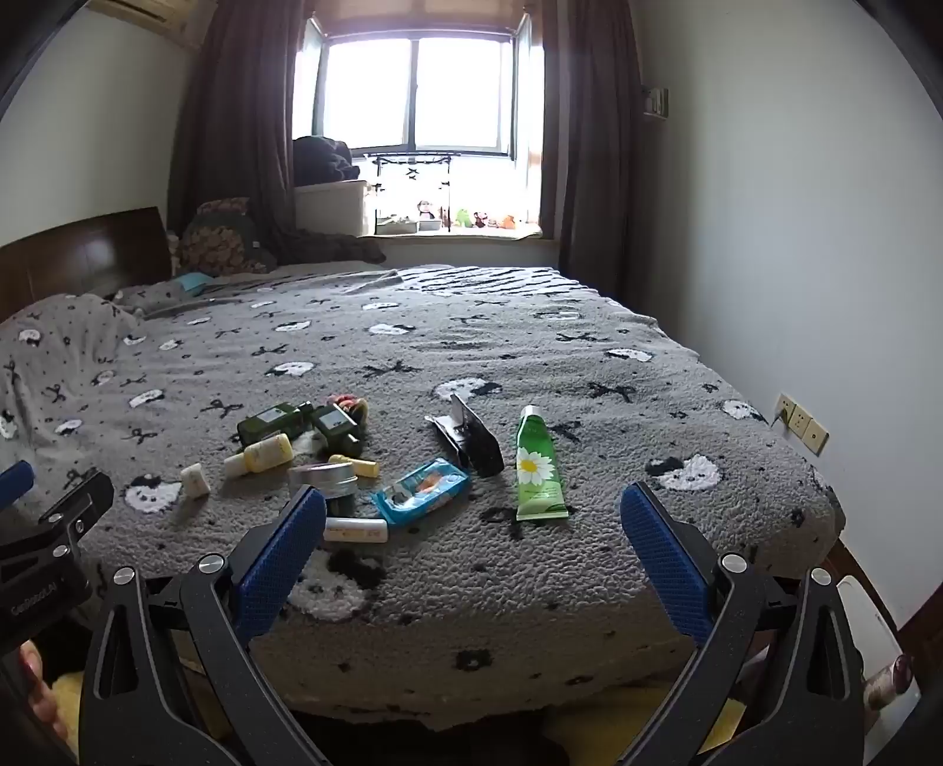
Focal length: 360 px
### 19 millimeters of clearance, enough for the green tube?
Nope

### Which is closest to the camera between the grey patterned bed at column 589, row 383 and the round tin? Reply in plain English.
The round tin is nearer.

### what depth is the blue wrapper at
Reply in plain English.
About 324 millimeters from the camera.

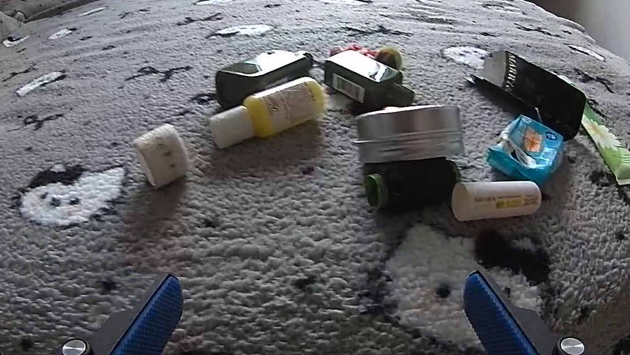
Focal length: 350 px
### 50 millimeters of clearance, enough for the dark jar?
Yep

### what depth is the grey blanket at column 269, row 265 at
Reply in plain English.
About 159 millimeters from the camera.

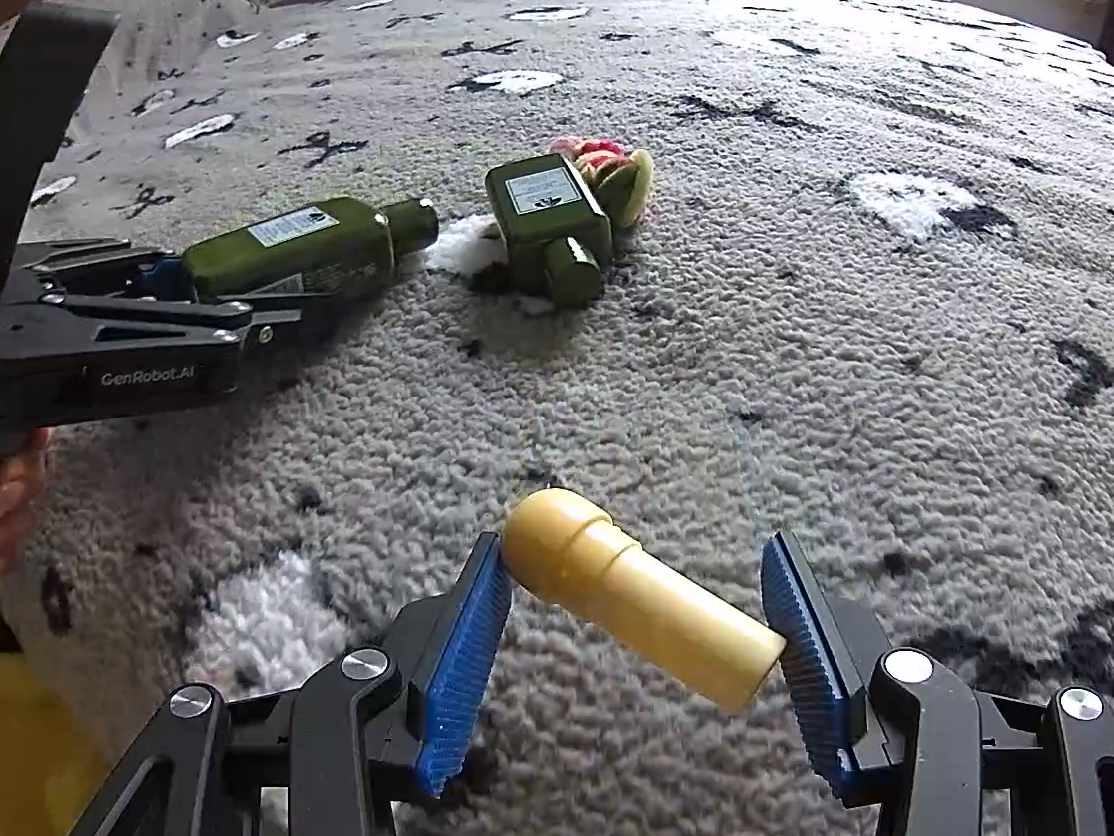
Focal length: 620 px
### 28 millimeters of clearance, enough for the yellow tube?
Yep

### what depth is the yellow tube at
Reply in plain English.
About 100 millimeters from the camera.

